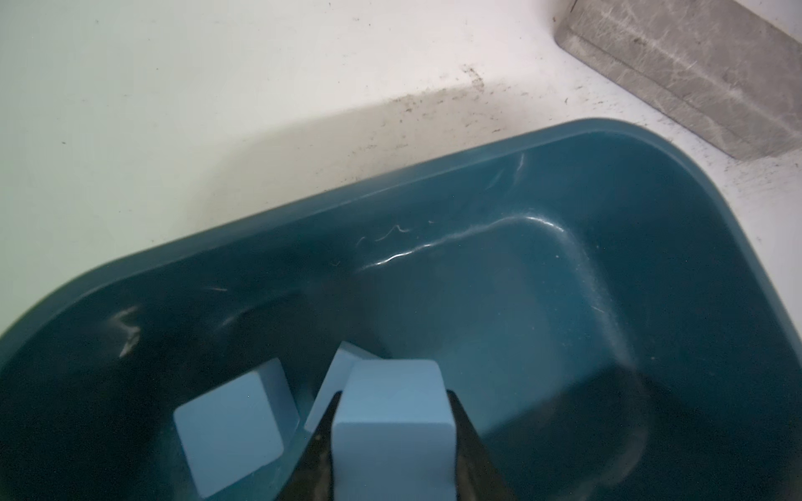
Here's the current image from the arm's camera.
In this camera frame, is the blue building block located at (235, 426) above or below where the gripper is pointing, i.e. should it move up or down?
Down.
Is the dark teal tub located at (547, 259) within 1 inch of the gripper's line of approach?
No.
How far does the dark teal tub lie from the point of view of this shot?
6.3 inches.
